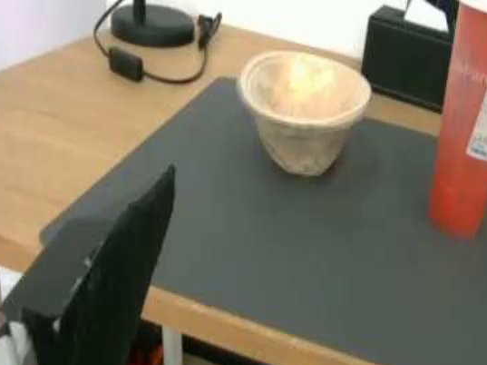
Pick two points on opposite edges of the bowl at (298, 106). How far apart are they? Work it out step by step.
True span ~ 13.3 cm
Edge pixels: (242, 72), (346, 136)
Apparent span = sqrt((346 - 242)**2 + (136 - 72)**2) = 122 px
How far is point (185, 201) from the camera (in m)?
0.419
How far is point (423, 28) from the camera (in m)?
0.726
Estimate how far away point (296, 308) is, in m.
0.339
